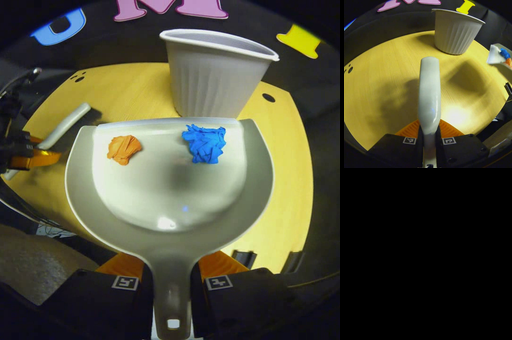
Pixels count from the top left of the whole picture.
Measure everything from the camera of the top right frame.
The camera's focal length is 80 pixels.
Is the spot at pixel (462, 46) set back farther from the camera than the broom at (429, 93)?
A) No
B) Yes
B) Yes
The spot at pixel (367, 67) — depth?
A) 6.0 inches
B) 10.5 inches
B) 10.5 inches
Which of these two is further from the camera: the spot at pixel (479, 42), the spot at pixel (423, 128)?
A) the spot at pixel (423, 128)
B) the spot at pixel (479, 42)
B) the spot at pixel (479, 42)
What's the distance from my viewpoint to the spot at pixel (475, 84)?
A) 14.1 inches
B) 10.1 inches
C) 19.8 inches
B) 10.1 inches
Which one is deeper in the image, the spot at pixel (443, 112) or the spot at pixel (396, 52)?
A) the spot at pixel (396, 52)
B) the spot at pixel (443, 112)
A) the spot at pixel (396, 52)
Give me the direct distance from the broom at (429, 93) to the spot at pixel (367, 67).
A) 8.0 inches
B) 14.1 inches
B) 14.1 inches
